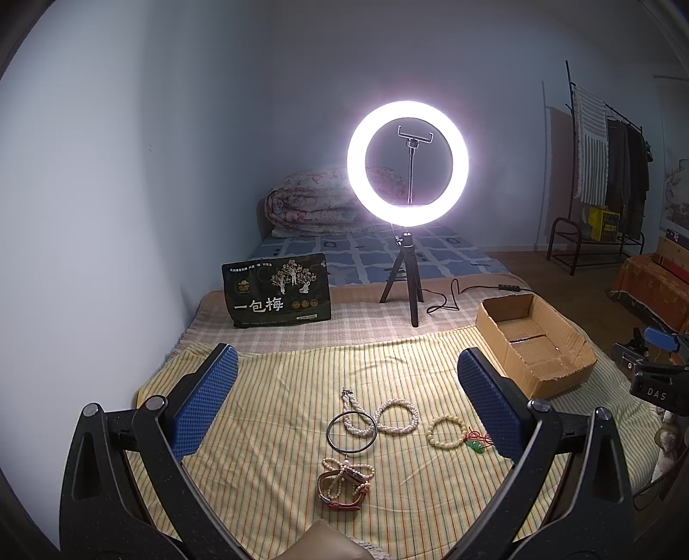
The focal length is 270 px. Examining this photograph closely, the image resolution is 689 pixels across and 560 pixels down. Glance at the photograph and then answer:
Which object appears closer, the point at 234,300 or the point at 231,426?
the point at 231,426

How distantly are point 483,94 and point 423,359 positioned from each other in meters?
1.958

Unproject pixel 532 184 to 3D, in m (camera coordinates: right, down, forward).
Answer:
(1.548, -0.728, 1.709)

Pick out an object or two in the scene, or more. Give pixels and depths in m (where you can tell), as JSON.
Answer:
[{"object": "pearl necklace", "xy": [389, 417]}, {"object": "striped cloth", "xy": [267, 413], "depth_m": 0.352}]

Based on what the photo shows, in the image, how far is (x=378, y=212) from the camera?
1.699 ft

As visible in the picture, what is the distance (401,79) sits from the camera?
4.570ft

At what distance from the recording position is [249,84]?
3.257 feet

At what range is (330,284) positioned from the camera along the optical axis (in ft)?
2.580

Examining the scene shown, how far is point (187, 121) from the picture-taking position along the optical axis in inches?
21.18

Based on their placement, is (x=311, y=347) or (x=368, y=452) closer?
(x=368, y=452)

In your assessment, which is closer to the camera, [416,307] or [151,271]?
[151,271]

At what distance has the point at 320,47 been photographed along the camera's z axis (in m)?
1.270

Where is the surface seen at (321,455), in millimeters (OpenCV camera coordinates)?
(-33, 242, 290)

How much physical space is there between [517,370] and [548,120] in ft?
7.624

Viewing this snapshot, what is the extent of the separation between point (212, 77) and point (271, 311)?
2.593 ft

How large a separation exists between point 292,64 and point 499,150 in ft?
5.255

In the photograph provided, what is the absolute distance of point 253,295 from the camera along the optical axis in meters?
0.559

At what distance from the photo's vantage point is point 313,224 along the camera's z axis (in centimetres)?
127.8
